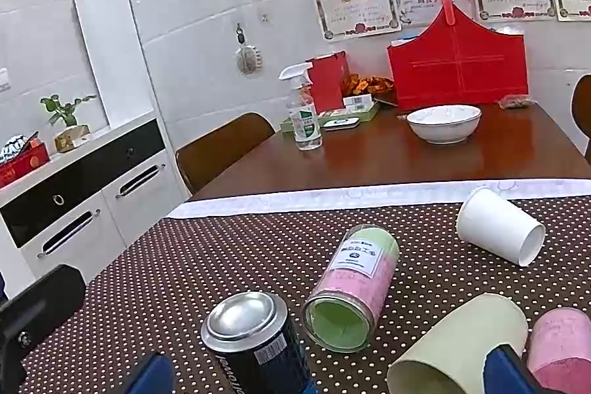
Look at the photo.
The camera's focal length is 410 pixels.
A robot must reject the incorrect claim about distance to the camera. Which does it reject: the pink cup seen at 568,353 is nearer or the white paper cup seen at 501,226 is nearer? the white paper cup is nearer
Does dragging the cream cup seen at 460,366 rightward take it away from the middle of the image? yes
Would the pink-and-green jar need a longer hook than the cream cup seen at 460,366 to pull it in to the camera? yes
